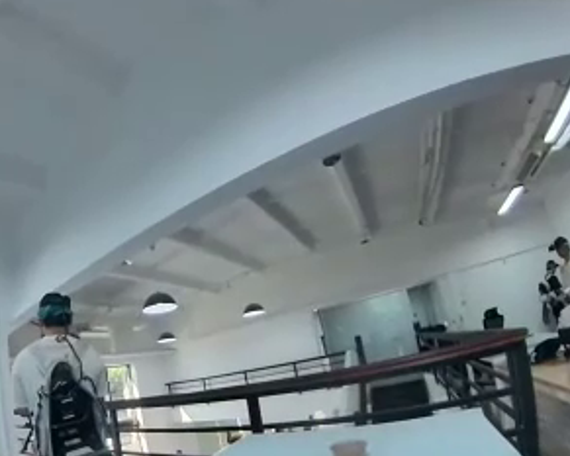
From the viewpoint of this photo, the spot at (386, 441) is 0.83 metres away.
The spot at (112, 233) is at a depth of 2.10 metres.
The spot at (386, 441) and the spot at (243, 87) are 2.09 metres apart.
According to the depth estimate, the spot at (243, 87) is 2.00 metres from the camera.
